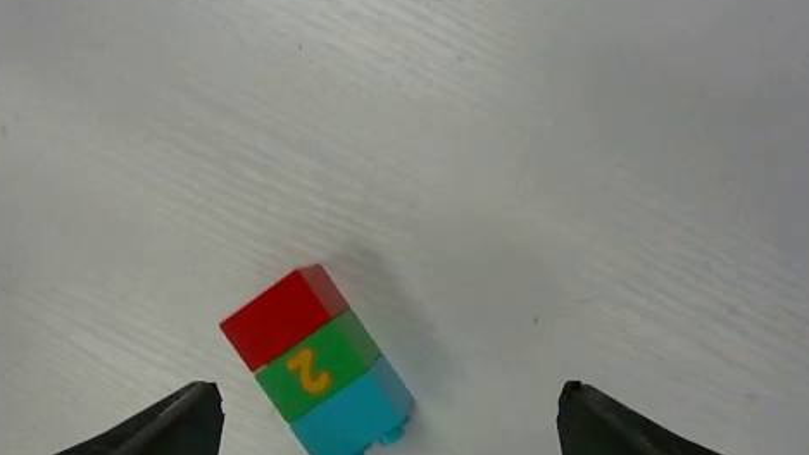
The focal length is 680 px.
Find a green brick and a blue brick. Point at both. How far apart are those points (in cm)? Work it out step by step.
Green brick: pixel (340, 352), depth ≈ 20.7 cm
Blue brick: pixel (366, 412), depth ≈ 20.8 cm
Offset in the image plane ≈ 2.0 cm
Depth offset = 20.8 - 20.7 = 0.1 cm
Total distance = sqrt(offset in the image plane^2 + depth offset^2) = sqrt(2.0^2 + 0.1^2) = 2.0 cm
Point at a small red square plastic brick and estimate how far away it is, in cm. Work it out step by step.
Pixel: (306, 300)
Edge pixels: (236, 347), (331, 282)
Span in the image = sqrt((331 - 236)^2 + (347 - 282)^2) = 115 px
Actual span ≈ 3.7 cm
Distance = focal length * actual span / span in the image = 680 * 3.7 / 115 = 21.9 cm
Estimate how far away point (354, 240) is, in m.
0.23
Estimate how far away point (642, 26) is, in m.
0.21
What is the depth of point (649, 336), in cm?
22.5
